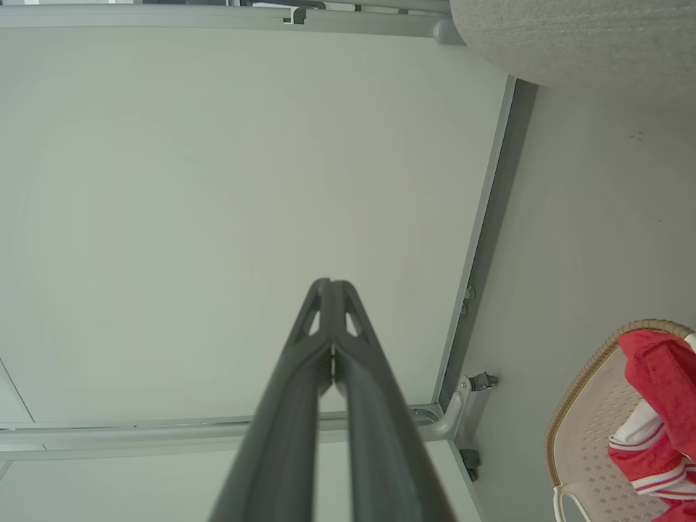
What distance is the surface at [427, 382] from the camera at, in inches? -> 40.9 inches.
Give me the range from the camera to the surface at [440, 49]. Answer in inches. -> 25.6 inches.
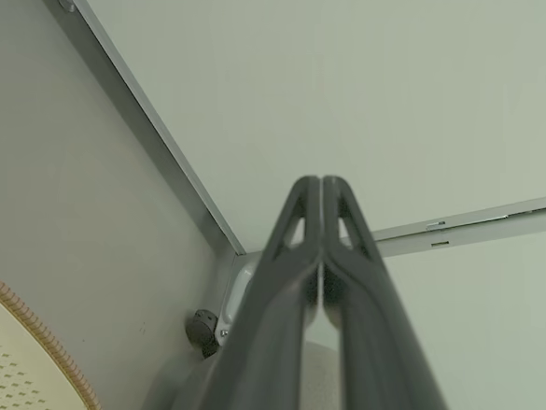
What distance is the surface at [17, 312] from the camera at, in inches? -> 16.5 inches.
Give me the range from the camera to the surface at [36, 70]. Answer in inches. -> 26.2 inches.
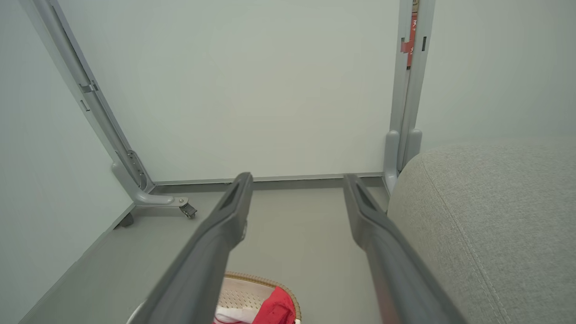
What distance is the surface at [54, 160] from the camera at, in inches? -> 23.4 inches.
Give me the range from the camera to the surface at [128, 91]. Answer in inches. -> 29.6 inches.
